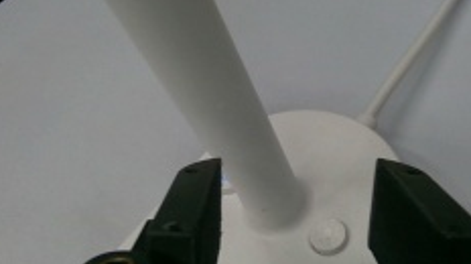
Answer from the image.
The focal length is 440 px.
Determine the physical width of the button.
approximately 1.3 centimetres

Estimate depth: the button.
approximately 16.0 centimetres

